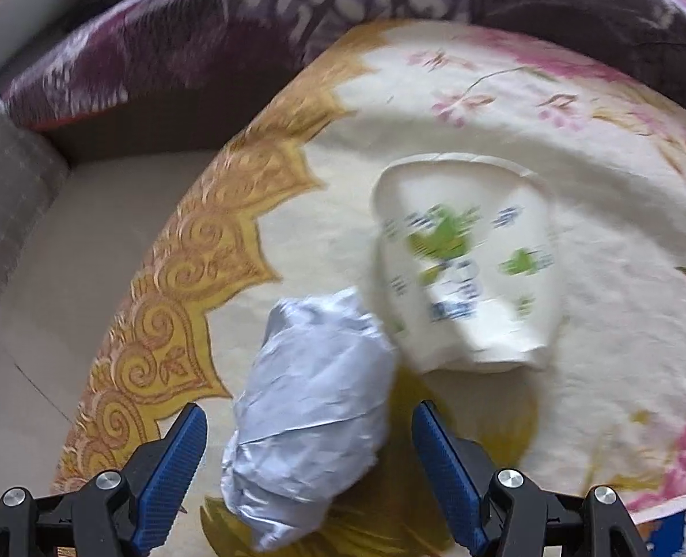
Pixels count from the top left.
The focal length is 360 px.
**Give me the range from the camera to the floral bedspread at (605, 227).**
Approximately 5.9 in

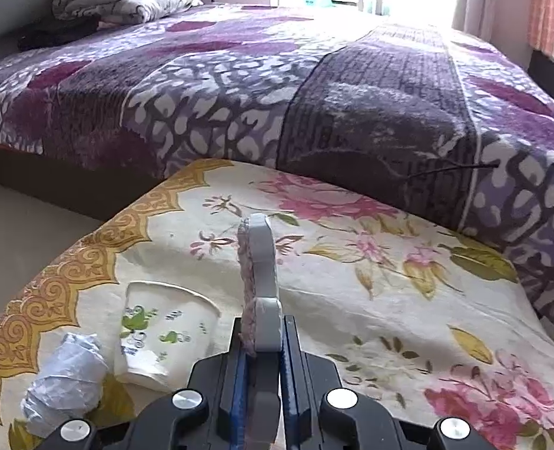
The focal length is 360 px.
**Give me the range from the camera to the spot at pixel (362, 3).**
Approximately 82.1 in

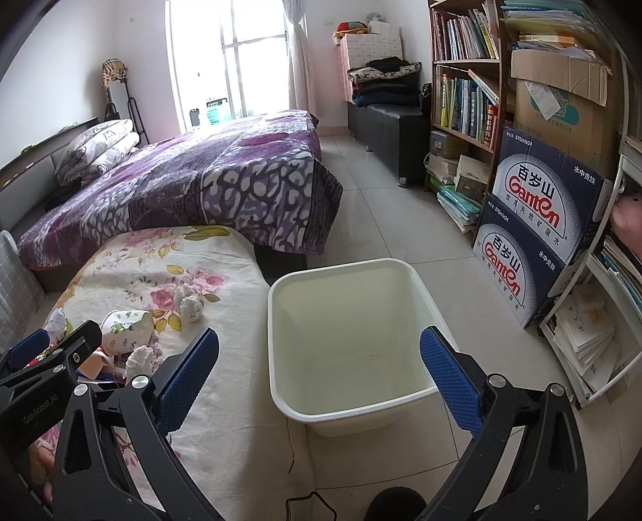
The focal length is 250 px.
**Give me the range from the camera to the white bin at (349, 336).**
Approximately 17.6 in

